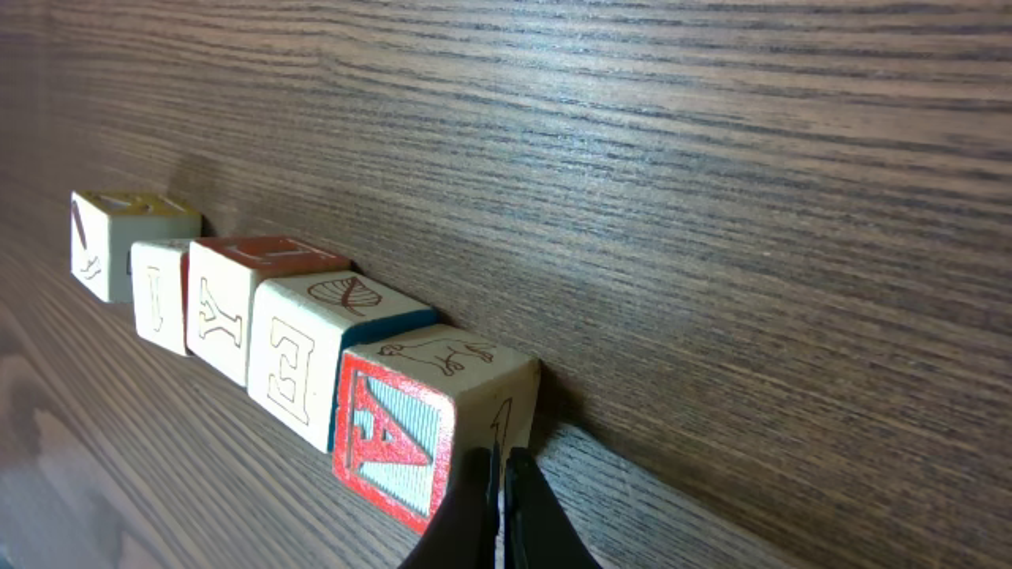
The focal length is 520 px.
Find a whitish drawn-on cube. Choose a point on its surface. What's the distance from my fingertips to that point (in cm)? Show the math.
Where the fingertips would meet: pixel (499, 471), depth: about 9.5 cm
Whitish drawn-on cube: pixel (437, 388), depth: about 9.1 cm
Forward = object depth - fingertip depth = 9.1 - 9.5 = -0.4 cm
Right of the fingertips: about -1.1 cm
Down from the fingertips: about -1.6 cm
Straight-line distance = sqrt(forward^2 + right^2 + down^2) = sqrt((-0.4)^2 + (-1.1)^2 + (-1.6)^2) = 2.0 cm
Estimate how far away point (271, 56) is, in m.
0.152
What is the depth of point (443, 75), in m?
0.118
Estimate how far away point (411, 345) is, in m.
0.109
